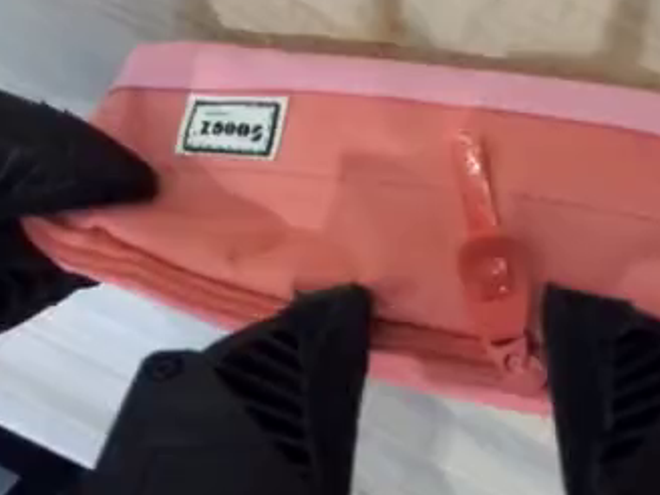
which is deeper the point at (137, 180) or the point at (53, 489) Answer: point at (53, 489)
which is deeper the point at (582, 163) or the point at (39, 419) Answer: point at (39, 419)
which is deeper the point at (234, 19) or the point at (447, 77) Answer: point at (234, 19)
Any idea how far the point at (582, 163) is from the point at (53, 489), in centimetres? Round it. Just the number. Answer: 152
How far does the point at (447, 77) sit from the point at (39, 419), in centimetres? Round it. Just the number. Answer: 36
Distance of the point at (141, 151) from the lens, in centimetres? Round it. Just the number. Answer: 25
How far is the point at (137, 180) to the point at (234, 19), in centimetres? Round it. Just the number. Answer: 7
